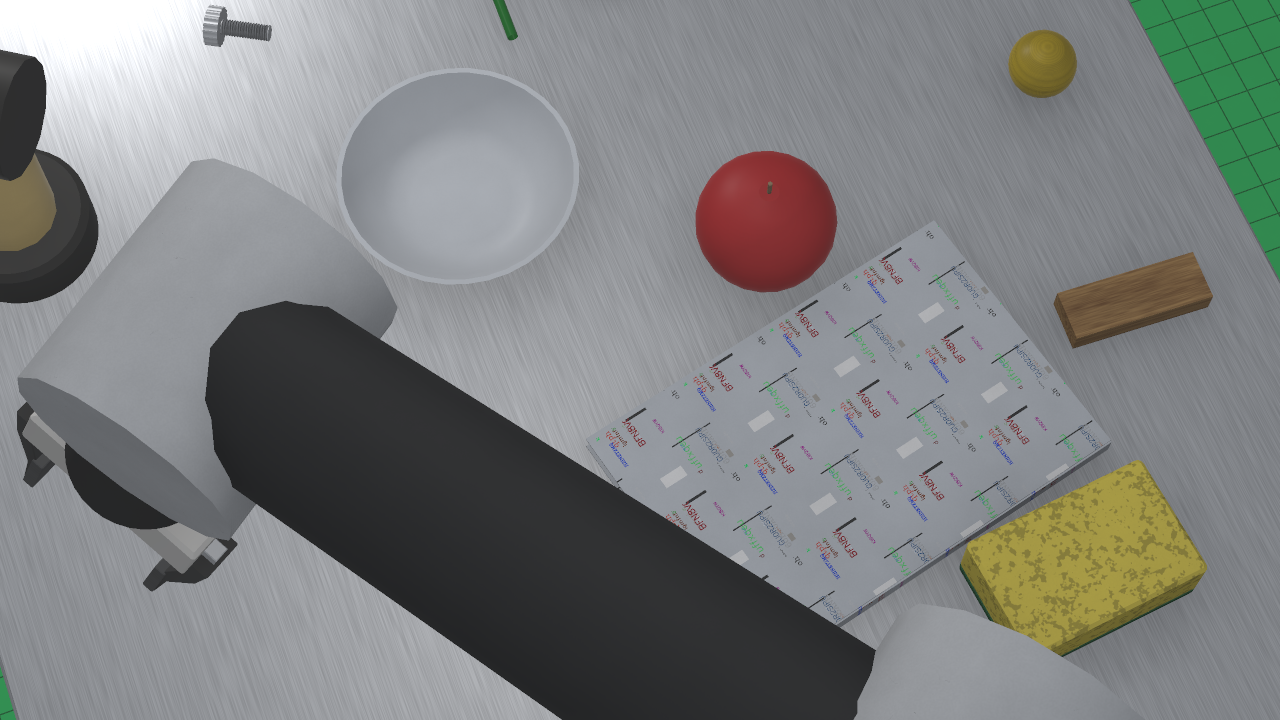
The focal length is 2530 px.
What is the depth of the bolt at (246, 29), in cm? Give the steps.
Physical size ≈ 4.0 cm
Edge pixels: (203, 24), (271, 32)
Size in pixels = √((271 - 203)² + (32 - 24)²) = 68 px
Distance from the camera = focal length · physical size / size in pixels = 2530 · 4.0 / 68 = 148.8 cm
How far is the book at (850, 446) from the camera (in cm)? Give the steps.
Physical size ≈ 16.6 cm
Edge pixels: (769, 323), (930, 567)
Size in pixels = √((930 - 769)² + (567 - 323)²) = 292 px
Distance from the camera = focal length · physical size / size in pixels = 2530 · 16.6 / 292 = 143.8 cm
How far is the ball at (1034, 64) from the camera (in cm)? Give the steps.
Physical size ≈ 3.9 cm
Edge pixels: (1008, 64), (1076, 64)
Size in pixels = 1076 - 1008 = 68 px
Distance from the camera = focal length · physical size / size in pixels = 2530 · 3.9 / 68 = 145.1 cm
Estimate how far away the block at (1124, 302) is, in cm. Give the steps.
Physical size ≈ 8.7 cm
Edge pixels: (1061, 322), (1204, 278)
Size in pixels = √((1204 - 1061)² + (322 - 278)²) = 150 px
Distance from the camera = focal length · physical size / size in pixels = 2530 · 8.7 / 150 = 146.7 cm
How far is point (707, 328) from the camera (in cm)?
143.5
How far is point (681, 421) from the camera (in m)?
1.40
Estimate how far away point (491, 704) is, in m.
1.35
